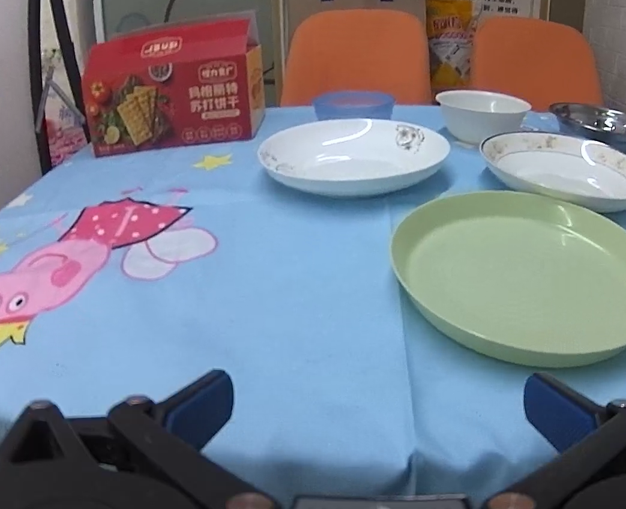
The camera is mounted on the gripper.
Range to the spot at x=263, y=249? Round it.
32cm
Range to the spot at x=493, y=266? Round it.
28cm
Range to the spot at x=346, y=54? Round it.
102cm
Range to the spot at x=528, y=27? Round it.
96cm
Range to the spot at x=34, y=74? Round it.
66cm
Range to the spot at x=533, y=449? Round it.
16cm
